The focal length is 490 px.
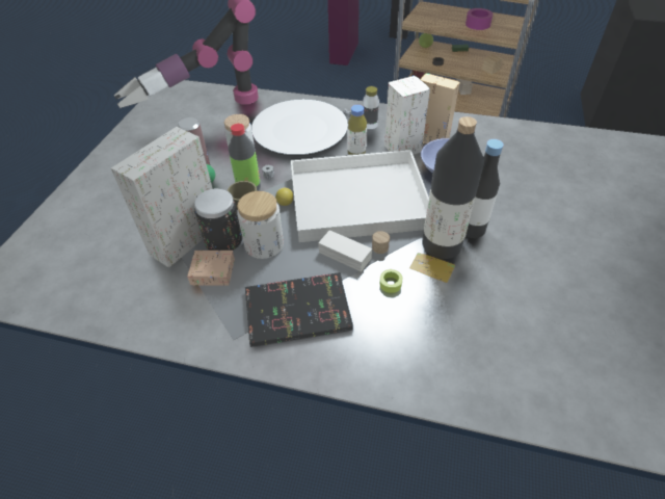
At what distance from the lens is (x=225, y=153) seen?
1.324 m

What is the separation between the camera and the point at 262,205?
0.992m

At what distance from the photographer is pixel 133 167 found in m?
0.900

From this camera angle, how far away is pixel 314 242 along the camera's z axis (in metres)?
1.093

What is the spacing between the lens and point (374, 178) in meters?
1.234

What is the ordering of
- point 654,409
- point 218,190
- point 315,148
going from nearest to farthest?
point 654,409
point 218,190
point 315,148

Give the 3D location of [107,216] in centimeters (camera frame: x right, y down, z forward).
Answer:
(-53.3, -7.8, 116.6)

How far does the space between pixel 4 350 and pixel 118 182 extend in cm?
145.1

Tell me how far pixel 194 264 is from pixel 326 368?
0.356 metres

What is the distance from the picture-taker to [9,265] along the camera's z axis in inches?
42.03

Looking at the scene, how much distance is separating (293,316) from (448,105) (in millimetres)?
668

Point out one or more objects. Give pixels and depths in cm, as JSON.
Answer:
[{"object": "box", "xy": [211, 267], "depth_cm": 101.1}, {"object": "jar", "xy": [218, 220], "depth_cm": 100.0}, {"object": "plate", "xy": [299, 126], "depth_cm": 139.6}, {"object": "card", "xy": [431, 267], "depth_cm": 103.9}]

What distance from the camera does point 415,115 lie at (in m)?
1.212

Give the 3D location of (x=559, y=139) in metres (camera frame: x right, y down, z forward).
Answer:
(0.616, -0.297, 1.335)

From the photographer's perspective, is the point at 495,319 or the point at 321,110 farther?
the point at 321,110

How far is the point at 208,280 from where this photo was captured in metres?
1.004

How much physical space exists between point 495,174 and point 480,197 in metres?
0.055

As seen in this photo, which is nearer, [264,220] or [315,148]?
[264,220]
